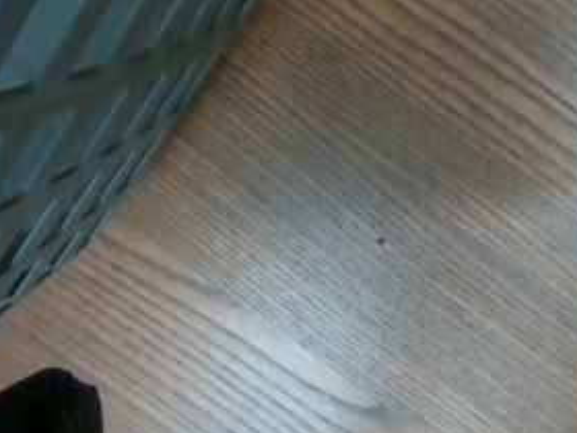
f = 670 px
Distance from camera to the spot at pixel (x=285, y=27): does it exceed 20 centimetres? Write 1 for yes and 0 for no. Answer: 1
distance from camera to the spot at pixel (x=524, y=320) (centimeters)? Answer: 27.5 centimetres
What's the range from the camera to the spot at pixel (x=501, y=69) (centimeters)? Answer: 24.7 centimetres
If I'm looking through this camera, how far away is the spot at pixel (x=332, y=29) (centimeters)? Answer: 26.5 centimetres
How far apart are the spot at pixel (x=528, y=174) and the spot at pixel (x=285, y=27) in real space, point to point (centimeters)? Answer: 11.4 centimetres
